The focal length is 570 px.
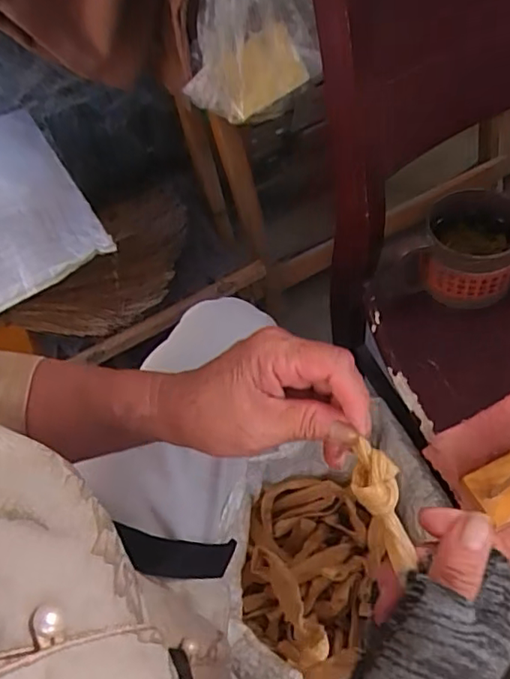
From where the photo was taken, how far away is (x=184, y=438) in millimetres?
324

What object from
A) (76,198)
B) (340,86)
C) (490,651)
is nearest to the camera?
(490,651)

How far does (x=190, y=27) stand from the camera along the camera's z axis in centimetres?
65.9

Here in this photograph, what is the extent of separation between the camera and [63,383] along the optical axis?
0.38m

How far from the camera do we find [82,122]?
927 millimetres

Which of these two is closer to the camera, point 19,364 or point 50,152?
point 19,364

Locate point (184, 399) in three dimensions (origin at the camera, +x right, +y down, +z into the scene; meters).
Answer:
(-0.038, 0.033, 0.319)

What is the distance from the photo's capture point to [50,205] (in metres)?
0.73

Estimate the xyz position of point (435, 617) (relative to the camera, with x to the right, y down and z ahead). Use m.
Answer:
(0.074, 0.115, 0.225)

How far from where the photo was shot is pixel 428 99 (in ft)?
2.74

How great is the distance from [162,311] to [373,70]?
45.5cm

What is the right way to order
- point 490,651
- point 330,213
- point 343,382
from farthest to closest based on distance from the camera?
point 330,213 > point 343,382 > point 490,651

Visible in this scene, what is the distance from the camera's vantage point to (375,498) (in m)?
0.28

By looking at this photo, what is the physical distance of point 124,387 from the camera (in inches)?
13.84

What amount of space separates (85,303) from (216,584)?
16.91 inches

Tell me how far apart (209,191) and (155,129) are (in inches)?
5.33

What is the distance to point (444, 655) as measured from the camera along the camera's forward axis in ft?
0.72

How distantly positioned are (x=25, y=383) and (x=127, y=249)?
18.82 inches

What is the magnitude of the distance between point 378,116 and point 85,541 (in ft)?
2.87

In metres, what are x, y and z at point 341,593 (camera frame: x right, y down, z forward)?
(0.097, 0.284, 0.620)

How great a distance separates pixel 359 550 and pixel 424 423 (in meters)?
0.24

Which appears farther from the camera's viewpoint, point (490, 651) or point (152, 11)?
point (152, 11)

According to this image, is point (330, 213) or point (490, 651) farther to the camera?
point (330, 213)
